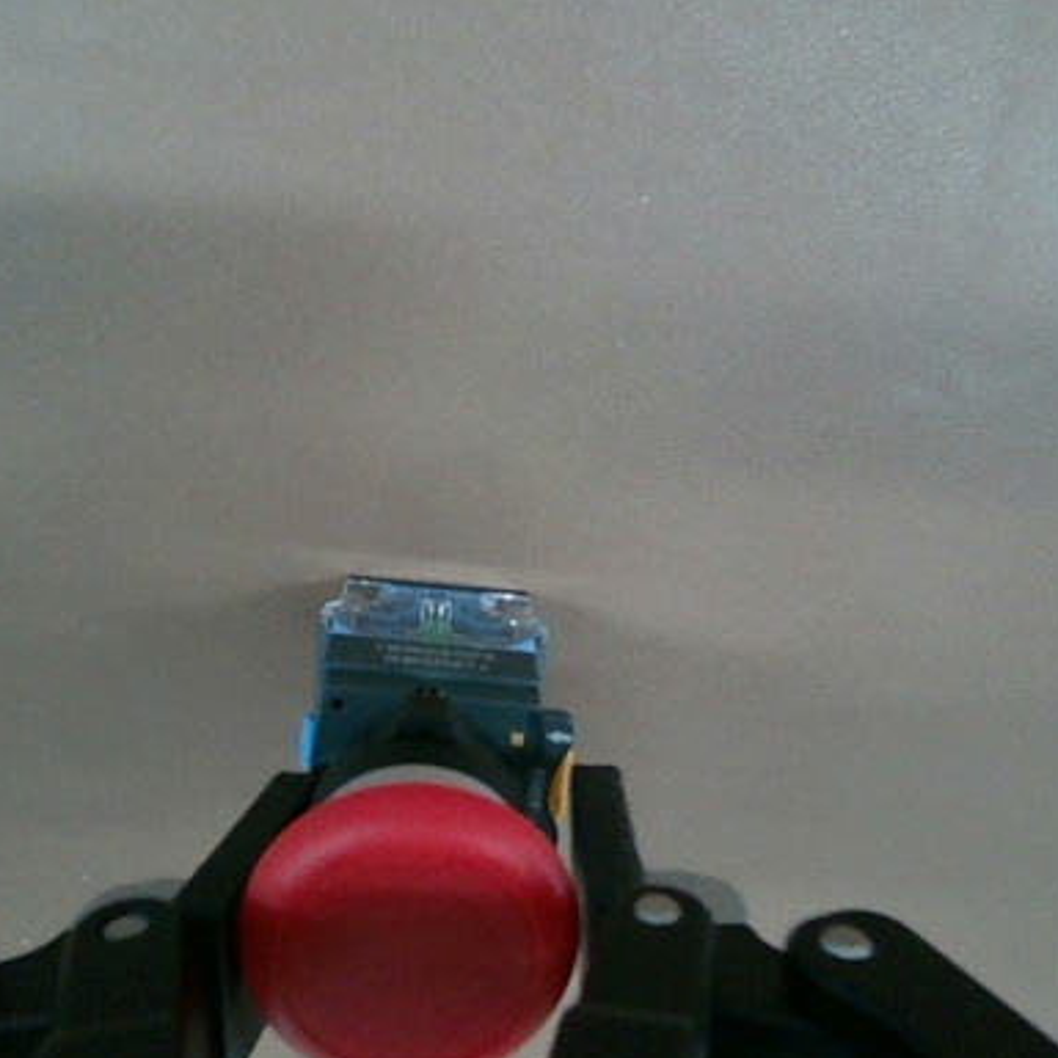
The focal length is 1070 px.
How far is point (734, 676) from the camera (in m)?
0.195
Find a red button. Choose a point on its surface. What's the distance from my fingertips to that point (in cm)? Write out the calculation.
Where the fingertips would meet: at (443, 828), depth ≈ 16.4 cm
Red button: at (411, 921), depth ≈ 11.7 cm
Forward = object depth − fingertip depth = 11.7 − 16.4 = -4.7 cm
Right of the fingertips ≈ -0.1 cm
Down from the fingertips ≈ -0.7 cm
Total distance = √(forward² + right² + down²) = √((-4.7)² + (-0.1)² + (-0.7)²) = 4.8 cm
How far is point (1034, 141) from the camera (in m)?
0.176
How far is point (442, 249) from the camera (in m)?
0.174
